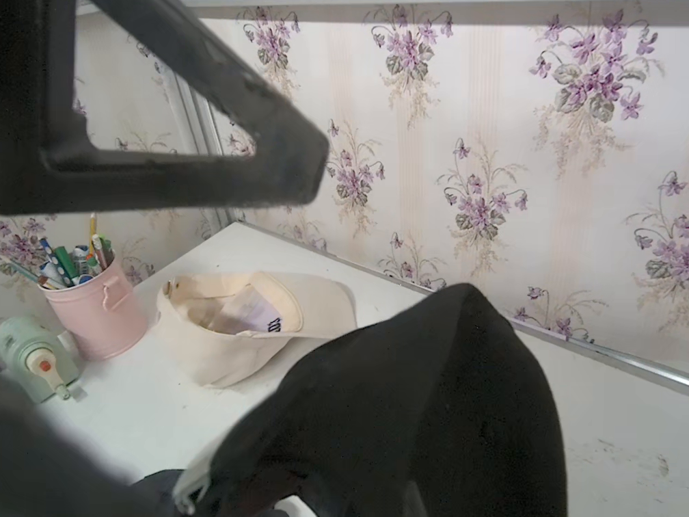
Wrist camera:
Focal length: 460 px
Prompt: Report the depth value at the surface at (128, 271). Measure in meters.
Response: 0.851 m

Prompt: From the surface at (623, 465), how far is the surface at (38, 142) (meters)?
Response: 0.513 m

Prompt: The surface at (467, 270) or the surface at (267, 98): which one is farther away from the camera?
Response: the surface at (467, 270)

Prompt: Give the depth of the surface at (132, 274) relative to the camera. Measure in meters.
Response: 0.858 m

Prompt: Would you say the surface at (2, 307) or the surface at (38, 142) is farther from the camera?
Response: the surface at (2, 307)

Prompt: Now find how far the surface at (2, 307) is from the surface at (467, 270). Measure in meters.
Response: 0.688 m

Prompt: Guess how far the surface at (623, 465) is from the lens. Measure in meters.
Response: 0.430 m

